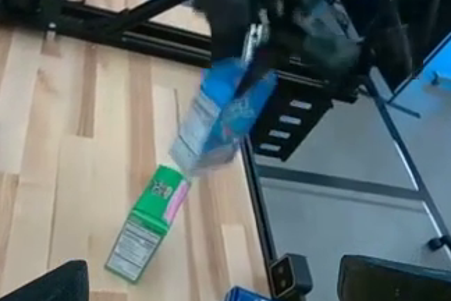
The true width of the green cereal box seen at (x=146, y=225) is 3.9cm.
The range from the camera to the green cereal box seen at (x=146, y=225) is 42.5cm.
